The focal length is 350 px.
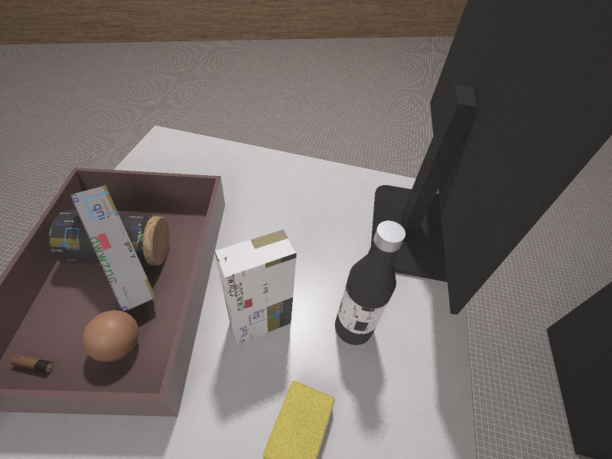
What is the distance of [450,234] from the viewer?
47.6 centimetres

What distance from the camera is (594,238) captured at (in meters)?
1.61

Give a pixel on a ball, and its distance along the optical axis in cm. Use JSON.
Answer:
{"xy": [110, 336], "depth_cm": 44.7}

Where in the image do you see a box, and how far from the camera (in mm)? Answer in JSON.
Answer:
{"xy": [113, 248], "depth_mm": 506}

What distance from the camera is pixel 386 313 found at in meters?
0.57

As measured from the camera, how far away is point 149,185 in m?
0.65

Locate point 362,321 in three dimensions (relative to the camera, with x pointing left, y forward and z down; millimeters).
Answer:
(-76, 468, 123)

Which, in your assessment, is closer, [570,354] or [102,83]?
[570,354]

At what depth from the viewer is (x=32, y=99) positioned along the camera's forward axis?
6.631 ft

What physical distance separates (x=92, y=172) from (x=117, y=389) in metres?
0.38

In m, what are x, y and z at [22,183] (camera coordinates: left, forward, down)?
(1.283, 1.587, -0.206)

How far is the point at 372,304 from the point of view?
0.43 m

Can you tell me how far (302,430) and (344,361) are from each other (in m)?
0.12

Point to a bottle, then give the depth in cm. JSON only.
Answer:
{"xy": [369, 286], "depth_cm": 41.5}

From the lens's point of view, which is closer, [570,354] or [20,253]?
[20,253]

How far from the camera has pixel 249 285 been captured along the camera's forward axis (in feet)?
1.35

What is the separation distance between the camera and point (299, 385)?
17.88 inches

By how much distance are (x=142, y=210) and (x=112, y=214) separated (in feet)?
0.51

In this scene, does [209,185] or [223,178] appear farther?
[223,178]

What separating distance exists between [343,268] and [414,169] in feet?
4.54
